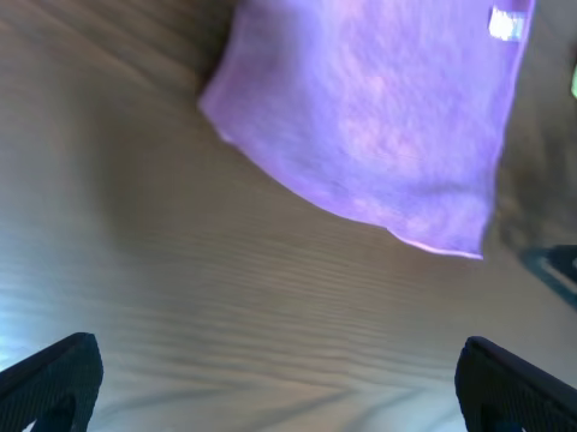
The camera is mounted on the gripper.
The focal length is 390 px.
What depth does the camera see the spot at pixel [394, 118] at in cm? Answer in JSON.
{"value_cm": 33.3}
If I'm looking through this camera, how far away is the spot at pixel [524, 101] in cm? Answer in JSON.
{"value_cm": 42.5}
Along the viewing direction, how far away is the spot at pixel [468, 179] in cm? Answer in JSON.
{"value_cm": 38.3}
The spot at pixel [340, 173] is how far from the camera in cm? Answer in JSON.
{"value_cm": 30.3}
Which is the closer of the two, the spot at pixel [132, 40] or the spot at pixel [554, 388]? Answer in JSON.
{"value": "spot at pixel [554, 388]"}
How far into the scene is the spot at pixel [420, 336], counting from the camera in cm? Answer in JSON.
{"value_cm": 36.0}
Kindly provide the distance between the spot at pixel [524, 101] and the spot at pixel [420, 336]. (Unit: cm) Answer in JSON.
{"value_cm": 27.7}
